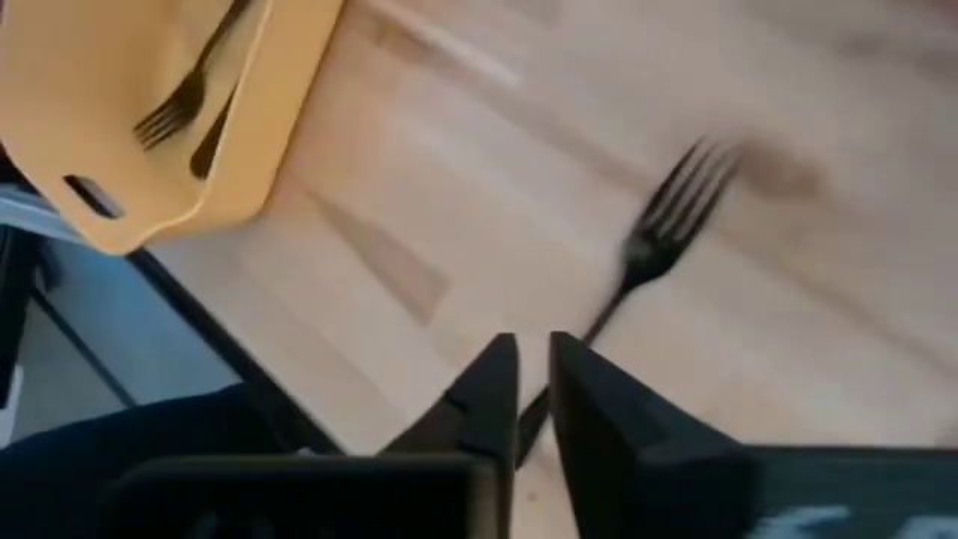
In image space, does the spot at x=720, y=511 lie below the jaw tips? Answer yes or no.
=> Yes.
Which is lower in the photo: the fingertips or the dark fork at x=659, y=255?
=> The fingertips.
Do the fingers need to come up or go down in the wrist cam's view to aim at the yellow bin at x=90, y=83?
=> Up.
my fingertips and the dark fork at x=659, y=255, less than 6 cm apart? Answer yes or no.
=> No.
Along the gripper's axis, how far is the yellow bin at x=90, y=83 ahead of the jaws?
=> Around 21.3 cm.
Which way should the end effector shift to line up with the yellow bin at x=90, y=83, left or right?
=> Left.
